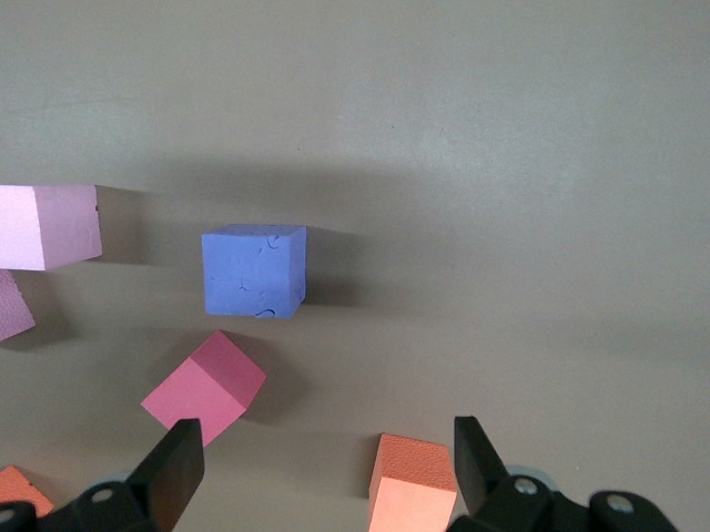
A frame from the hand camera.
Question: Distance check: which is farther from the gripper's fingertips, the orange block seen at (414,489) or the purple block seen at (253,272)?
Answer: The orange block.

Question: Is the end effector offset to the right relative to the red block seen at (205,388)? Write 1 for yes and 0 for no.
Answer: 1

Question: Image-space vertical direction needed to move the purple block seen at (253,272) onto the red block seen at (205,388): up or down?
Answer: Down.

